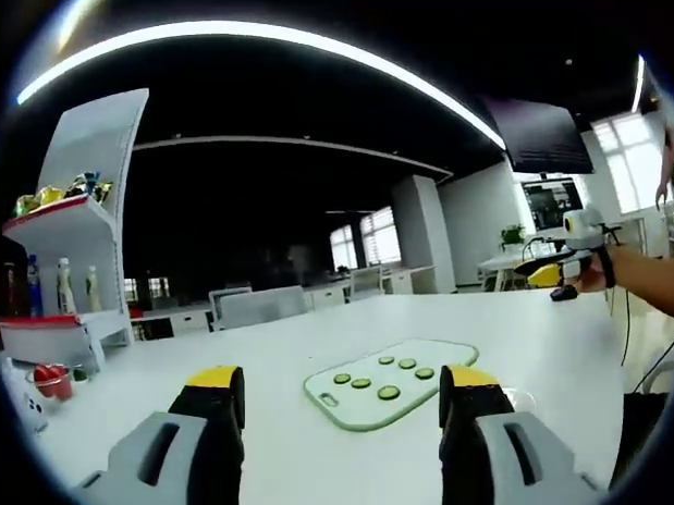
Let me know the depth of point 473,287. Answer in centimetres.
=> The camera is separated from point 473,287 by 439 centimetres.
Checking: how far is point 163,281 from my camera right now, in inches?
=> Seen from the camera, point 163,281 lies at a depth of 114 inches.
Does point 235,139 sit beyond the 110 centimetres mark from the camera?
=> Yes.
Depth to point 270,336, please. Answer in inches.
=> Point 270,336 is at a depth of 29 inches.
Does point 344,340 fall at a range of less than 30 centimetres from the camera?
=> No.
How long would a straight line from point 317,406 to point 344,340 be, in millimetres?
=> The distance from point 317,406 to point 344,340 is 319 millimetres.
